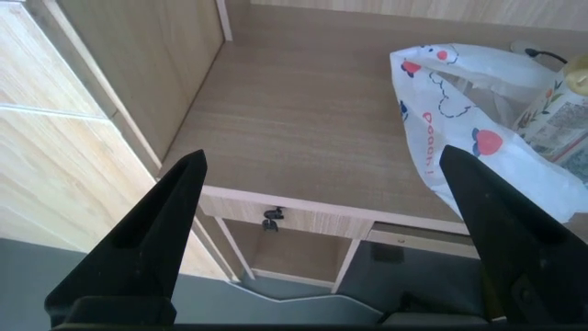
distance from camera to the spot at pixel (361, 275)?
It's about 1.041 meters away.
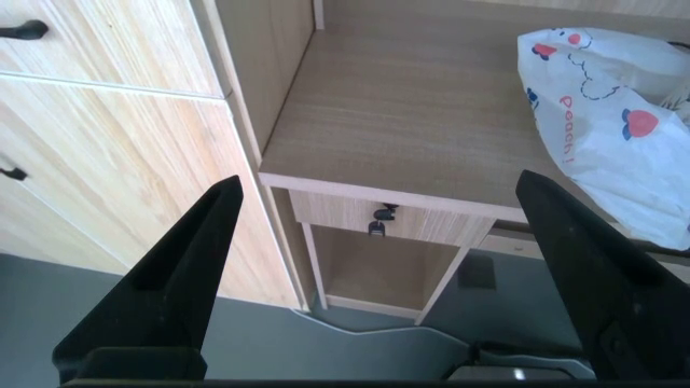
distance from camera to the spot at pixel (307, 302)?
It's about 0.993 meters away.
